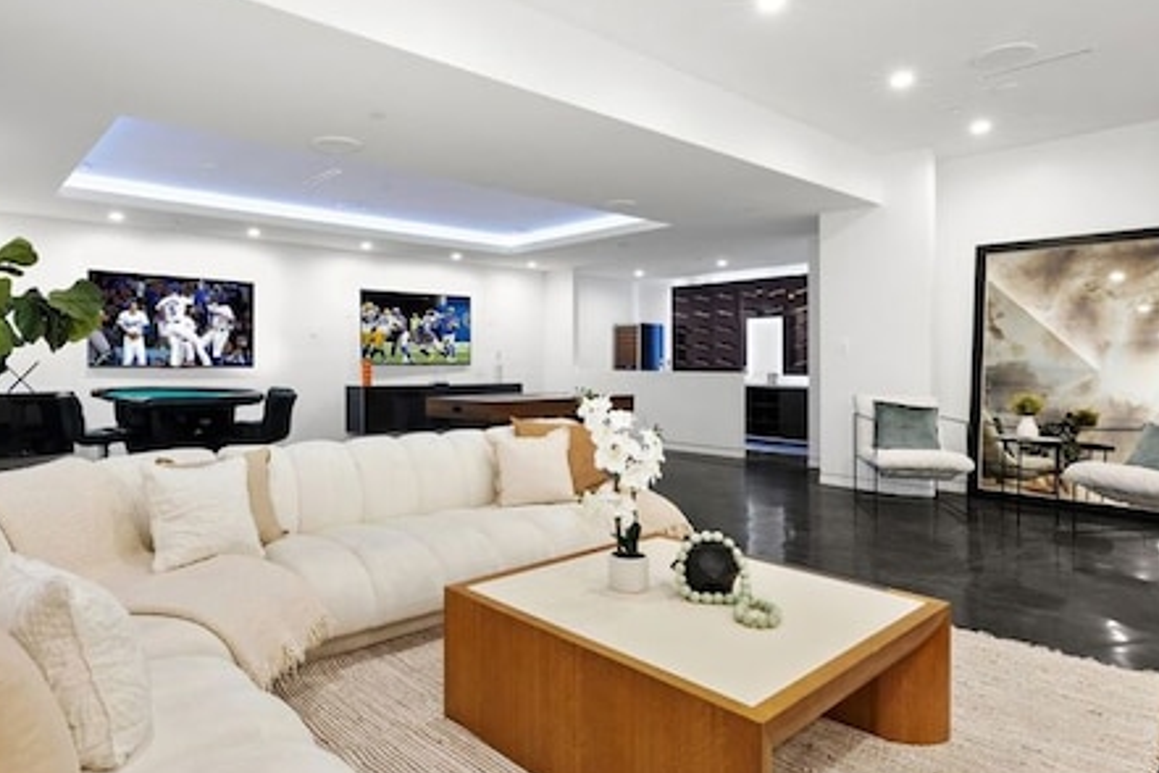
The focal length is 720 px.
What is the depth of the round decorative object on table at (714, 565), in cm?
230.9
